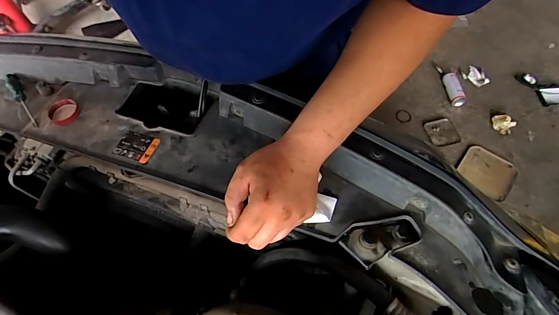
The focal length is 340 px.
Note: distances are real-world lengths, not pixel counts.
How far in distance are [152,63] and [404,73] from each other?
1.252ft

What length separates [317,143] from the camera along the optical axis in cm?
40.9

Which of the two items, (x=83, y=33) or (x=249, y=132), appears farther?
(x=83, y=33)

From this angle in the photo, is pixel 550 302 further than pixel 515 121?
No

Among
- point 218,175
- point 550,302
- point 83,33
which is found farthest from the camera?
point 83,33

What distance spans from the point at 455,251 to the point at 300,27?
1.019 feet

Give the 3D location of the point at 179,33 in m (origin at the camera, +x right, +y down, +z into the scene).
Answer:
(-0.111, -0.138, 0.381)

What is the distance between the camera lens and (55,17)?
6.446 feet

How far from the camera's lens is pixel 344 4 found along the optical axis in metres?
0.340

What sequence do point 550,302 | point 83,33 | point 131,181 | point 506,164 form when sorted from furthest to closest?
point 83,33 → point 506,164 → point 131,181 → point 550,302

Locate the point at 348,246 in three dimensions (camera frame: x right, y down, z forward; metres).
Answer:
(0.085, 0.109, 0.420)

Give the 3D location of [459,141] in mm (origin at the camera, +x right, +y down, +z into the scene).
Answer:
(776, -69, 1471)

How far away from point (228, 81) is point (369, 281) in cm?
33.1

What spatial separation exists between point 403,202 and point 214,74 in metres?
0.300

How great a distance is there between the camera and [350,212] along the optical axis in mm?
443

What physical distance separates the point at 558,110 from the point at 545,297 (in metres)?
1.528

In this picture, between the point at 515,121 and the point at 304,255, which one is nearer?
the point at 304,255

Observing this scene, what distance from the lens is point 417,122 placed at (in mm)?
1567

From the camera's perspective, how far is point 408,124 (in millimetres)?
1544

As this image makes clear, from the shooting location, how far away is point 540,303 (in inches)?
14.05

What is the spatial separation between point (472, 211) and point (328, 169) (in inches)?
7.11

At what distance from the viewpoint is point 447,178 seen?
1.314 ft

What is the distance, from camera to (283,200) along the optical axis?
378 millimetres
